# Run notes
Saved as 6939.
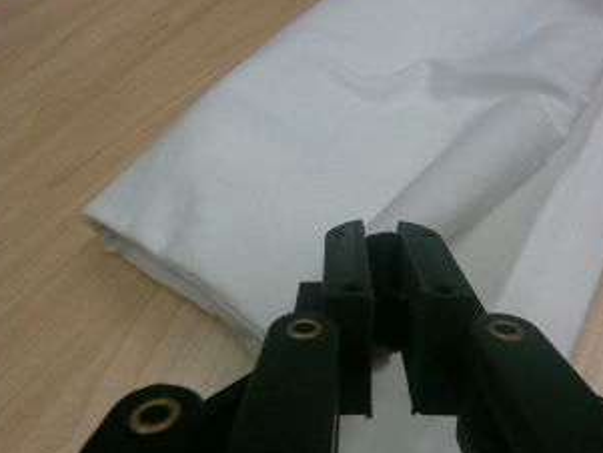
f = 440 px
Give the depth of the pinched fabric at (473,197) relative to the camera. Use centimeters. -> around 15.8 centimetres
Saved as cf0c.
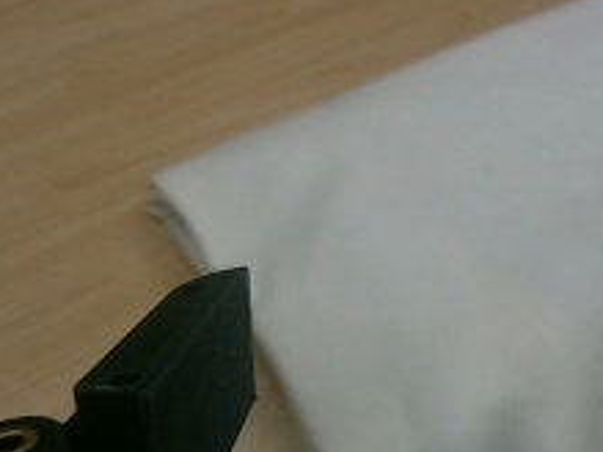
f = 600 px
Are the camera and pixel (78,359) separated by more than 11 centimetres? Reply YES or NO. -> YES
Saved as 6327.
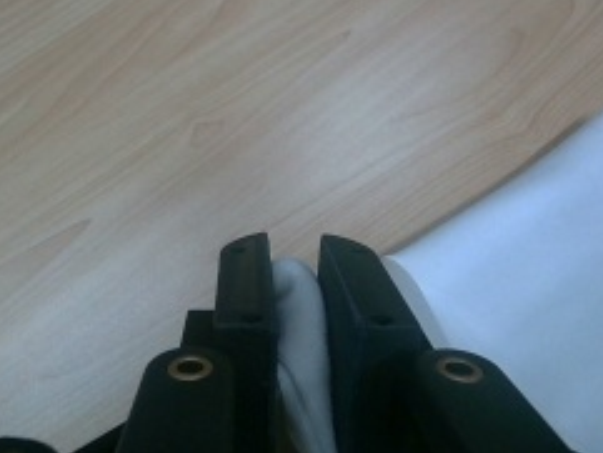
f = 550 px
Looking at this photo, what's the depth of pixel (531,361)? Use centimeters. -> around 24.0 centimetres
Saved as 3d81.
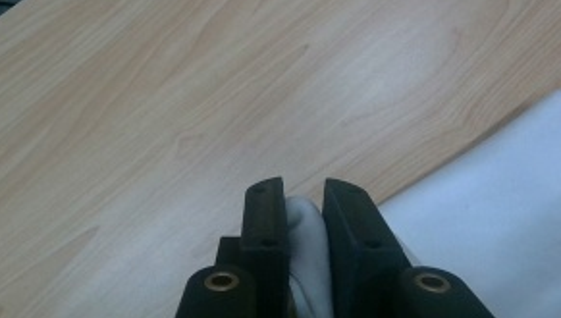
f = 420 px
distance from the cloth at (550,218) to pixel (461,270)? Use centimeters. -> around 5.4 centimetres
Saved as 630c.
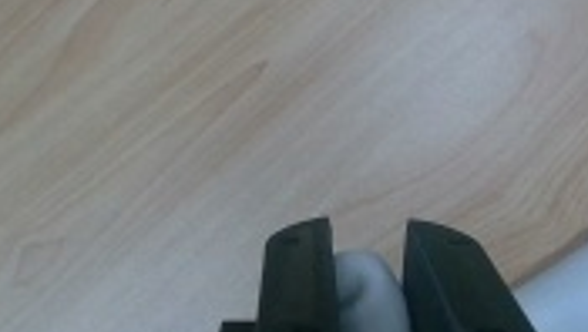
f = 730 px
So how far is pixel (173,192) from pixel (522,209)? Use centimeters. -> around 11.4 centimetres
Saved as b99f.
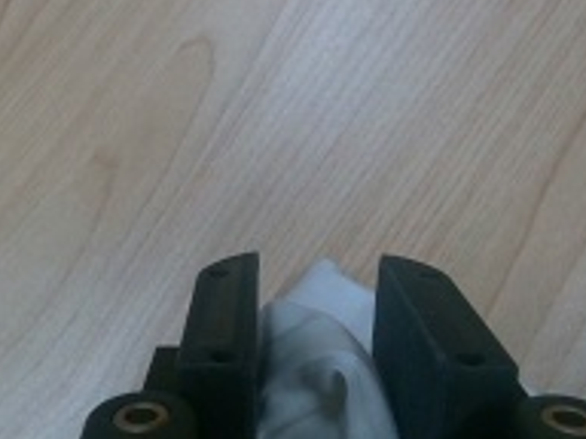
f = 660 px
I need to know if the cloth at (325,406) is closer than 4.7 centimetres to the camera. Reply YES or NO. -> NO
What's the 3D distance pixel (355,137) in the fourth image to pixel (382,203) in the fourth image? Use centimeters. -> around 4.3 centimetres
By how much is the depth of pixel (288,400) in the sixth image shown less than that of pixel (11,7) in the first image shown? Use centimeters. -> 26.2 centimetres
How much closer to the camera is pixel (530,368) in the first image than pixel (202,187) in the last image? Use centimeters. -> 11.2 centimetres
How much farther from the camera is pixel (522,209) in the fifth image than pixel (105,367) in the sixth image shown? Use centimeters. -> 7.2 centimetres
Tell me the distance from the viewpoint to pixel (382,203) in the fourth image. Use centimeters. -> around 23.8 centimetres
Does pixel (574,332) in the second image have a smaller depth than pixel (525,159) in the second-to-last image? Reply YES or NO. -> YES
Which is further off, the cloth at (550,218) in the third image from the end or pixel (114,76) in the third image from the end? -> pixel (114,76) in the third image from the end
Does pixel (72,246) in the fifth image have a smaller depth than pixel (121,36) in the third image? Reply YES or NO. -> YES
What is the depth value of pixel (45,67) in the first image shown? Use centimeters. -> around 29.9 centimetres
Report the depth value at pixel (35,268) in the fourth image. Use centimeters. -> around 24.2 centimetres
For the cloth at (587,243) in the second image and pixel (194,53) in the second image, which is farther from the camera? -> pixel (194,53) in the second image
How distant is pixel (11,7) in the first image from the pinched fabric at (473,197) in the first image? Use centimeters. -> around 40.0 centimetres
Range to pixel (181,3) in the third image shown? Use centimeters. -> around 31.1 centimetres
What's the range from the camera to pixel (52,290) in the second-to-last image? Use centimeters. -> around 23.6 centimetres
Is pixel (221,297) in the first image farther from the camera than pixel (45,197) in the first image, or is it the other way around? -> pixel (45,197) in the first image
